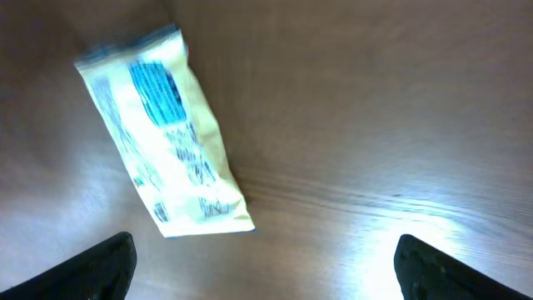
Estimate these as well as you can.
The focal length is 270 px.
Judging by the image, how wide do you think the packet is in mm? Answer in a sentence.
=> My estimate is 109 millimeters.
